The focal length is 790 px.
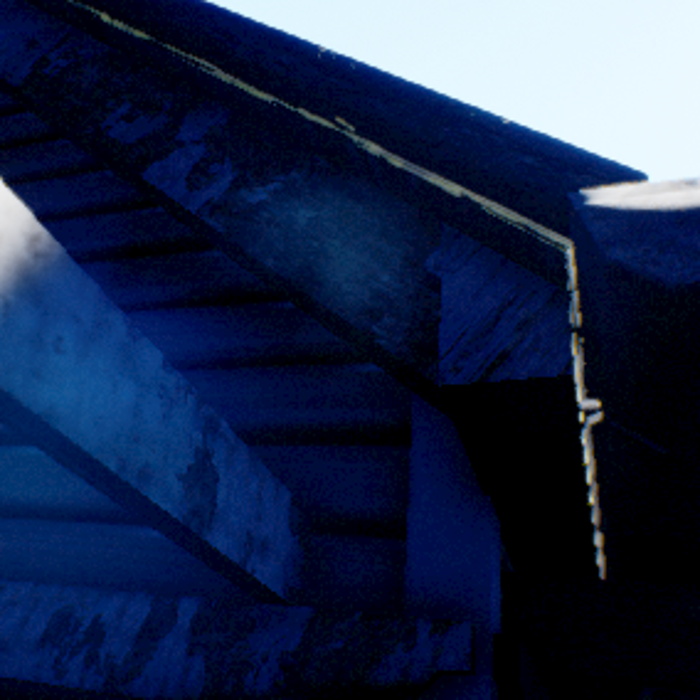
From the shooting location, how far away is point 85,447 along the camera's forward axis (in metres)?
0.76

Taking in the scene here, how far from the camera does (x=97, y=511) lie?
154 centimetres

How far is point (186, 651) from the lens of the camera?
4.28ft

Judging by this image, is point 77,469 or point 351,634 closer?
point 77,469

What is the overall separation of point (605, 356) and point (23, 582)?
3.60 ft

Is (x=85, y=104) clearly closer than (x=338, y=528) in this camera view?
No

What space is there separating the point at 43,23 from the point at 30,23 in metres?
0.04

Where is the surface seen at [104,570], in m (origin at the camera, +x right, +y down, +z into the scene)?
(-0.47, 0.41, 1.47)

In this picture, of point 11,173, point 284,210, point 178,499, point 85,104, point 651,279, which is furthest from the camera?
point 11,173

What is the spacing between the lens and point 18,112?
7.60ft

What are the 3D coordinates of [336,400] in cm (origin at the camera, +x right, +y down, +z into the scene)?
(-3, 9, 152)

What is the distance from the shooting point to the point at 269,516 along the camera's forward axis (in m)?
1.23

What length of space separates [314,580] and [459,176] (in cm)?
72

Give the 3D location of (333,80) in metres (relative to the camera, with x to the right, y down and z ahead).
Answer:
(-0.03, -0.43, 1.23)

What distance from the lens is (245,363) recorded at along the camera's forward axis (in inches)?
63.8

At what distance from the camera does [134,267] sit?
1841 mm

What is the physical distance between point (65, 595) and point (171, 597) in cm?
22

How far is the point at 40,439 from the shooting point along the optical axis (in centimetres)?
75

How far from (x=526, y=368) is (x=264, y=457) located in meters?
0.65

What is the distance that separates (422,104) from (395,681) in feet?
2.75

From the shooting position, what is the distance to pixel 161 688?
1.29 metres

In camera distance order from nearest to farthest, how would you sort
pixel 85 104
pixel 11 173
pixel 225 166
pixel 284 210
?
pixel 284 210 → pixel 225 166 → pixel 85 104 → pixel 11 173

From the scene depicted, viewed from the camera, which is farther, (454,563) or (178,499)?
(454,563)
